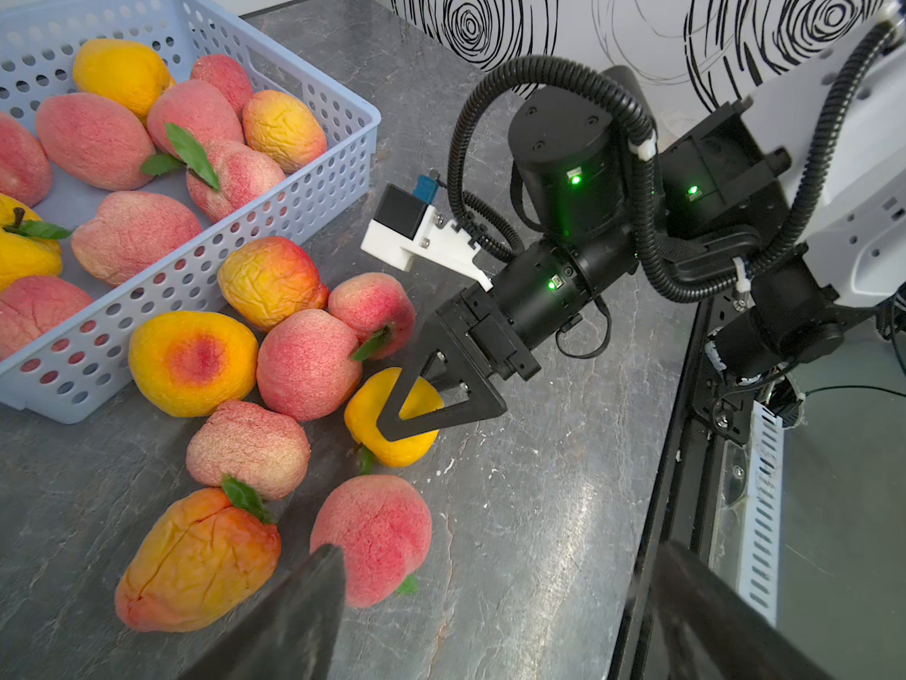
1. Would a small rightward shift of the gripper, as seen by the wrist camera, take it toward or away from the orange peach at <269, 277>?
away from
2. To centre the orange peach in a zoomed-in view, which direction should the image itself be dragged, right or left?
right
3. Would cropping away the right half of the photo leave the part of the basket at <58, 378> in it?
yes
